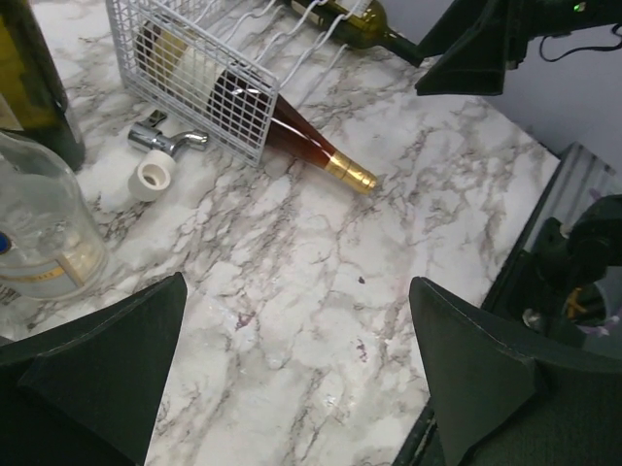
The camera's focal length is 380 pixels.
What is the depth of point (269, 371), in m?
0.387
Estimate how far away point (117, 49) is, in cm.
43.0
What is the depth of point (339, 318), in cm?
43.2
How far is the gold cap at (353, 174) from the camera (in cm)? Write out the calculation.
True size ≈ 6.3 cm
Edge pixels: (330, 159), (373, 188)
Size in the image = √((373 - 330)² + (188 - 159)²) = 52 px
Depth = focal length × true size / size in the image = 380 × 6.3 / 52 = 46.0 cm
